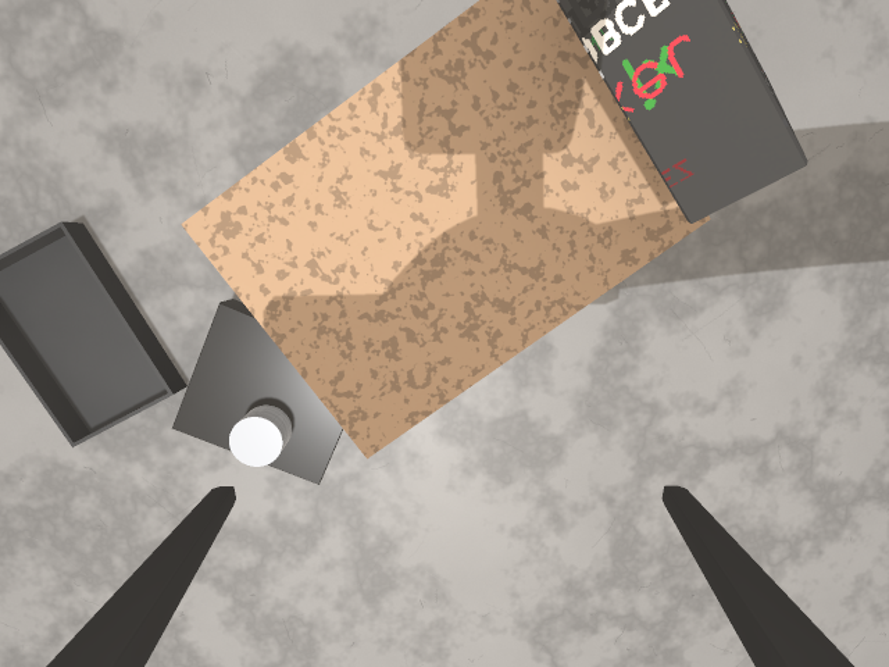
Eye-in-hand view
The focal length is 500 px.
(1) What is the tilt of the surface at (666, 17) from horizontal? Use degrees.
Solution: 37
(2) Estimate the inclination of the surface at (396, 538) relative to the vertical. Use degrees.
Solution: 90
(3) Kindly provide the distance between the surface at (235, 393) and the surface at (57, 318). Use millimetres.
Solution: 85
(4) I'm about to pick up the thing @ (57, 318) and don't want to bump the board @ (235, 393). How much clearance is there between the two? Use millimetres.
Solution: 5
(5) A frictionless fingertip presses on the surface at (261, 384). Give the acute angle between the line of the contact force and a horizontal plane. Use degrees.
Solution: 90
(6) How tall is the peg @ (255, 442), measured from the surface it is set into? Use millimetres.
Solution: 15
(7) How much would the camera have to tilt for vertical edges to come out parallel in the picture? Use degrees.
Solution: 80
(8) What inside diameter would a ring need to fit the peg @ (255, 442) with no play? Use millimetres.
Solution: 21
